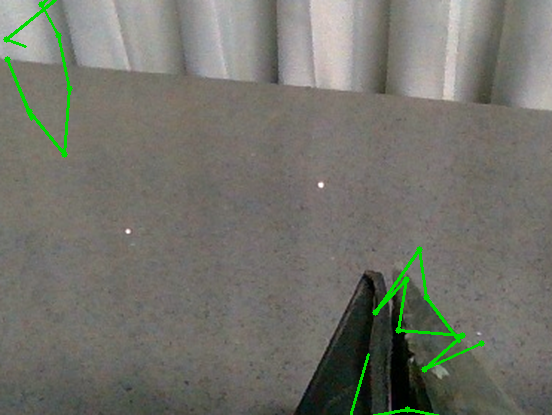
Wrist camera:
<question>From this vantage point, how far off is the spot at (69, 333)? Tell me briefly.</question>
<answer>About 16.7 in from the camera.</answer>
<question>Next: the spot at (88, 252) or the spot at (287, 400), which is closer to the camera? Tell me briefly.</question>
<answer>The spot at (287, 400) is in front.</answer>
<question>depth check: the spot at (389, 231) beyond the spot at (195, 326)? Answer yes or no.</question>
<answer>yes</answer>
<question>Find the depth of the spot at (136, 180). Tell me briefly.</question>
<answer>Roughly 22.8 in.</answer>
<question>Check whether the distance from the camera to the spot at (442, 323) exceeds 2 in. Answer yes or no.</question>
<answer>yes</answer>
